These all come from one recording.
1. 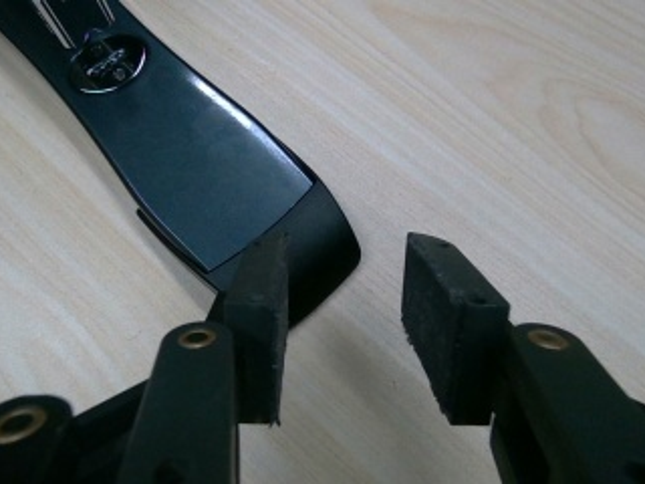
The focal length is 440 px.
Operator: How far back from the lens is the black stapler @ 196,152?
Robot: ~5.4 inches
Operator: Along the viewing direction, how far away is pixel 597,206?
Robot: ~6.0 inches
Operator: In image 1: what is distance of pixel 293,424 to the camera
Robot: ~5.0 inches
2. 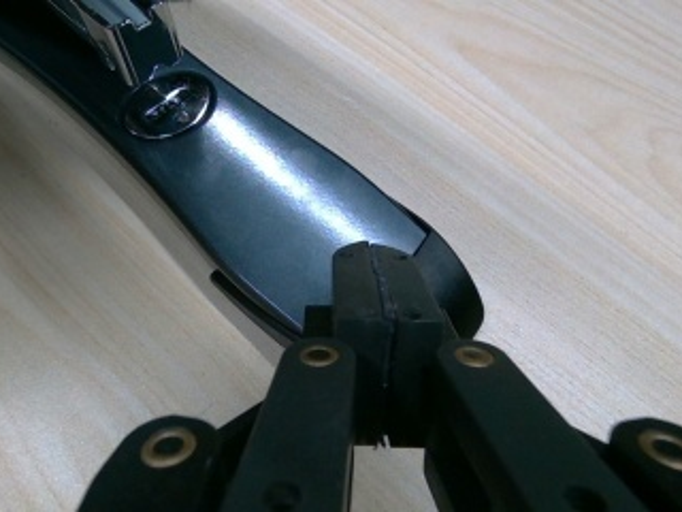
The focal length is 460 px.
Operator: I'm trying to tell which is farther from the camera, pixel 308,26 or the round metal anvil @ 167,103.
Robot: Pixel 308,26
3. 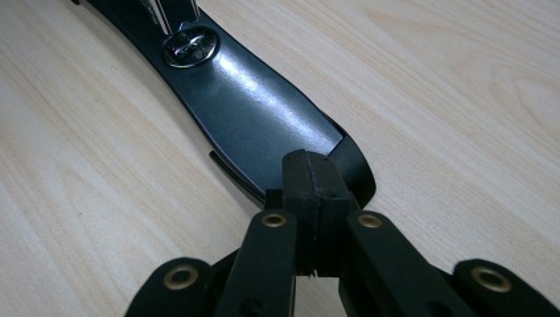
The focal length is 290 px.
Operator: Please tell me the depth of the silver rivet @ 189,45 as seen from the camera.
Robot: ~5.4 inches
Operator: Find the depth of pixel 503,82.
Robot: ~6.0 inches
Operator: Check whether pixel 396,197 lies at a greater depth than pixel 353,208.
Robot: Yes
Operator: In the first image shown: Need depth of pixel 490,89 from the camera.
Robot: ~6.6 inches
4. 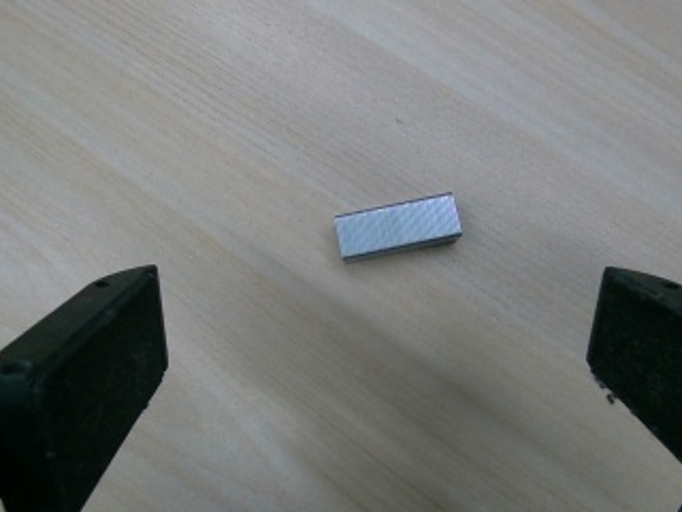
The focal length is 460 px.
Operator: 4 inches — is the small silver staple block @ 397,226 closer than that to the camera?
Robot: No
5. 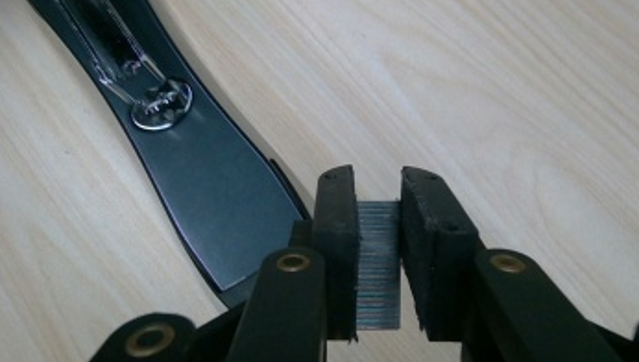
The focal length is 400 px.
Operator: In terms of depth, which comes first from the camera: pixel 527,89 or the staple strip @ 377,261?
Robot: The staple strip @ 377,261
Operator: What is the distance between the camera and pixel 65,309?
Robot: ~7.0 inches
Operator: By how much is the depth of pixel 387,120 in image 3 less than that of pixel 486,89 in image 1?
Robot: 1.0 inches
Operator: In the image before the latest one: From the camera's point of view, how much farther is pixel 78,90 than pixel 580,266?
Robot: ~0.8 inches
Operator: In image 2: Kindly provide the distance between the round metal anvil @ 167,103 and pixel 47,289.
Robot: ~2.5 inches
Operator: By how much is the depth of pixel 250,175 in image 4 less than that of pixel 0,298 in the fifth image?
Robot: 1.4 inches
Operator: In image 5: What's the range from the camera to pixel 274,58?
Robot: ~7.9 inches
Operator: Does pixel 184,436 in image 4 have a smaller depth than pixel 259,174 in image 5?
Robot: Yes
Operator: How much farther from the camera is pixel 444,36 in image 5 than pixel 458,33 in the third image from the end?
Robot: 1.3 inches
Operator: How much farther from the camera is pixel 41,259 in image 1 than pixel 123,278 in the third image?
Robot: 1.1 inches
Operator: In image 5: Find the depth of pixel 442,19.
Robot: ~7.9 inches
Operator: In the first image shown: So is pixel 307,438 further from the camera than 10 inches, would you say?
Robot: No
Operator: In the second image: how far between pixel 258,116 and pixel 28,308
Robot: ~3.3 inches
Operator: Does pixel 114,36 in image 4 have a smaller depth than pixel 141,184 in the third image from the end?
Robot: No
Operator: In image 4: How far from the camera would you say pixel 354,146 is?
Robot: ~5.7 inches
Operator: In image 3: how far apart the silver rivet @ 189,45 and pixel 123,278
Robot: ~4.2 inches
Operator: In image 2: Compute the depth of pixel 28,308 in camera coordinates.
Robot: ~4.8 inches
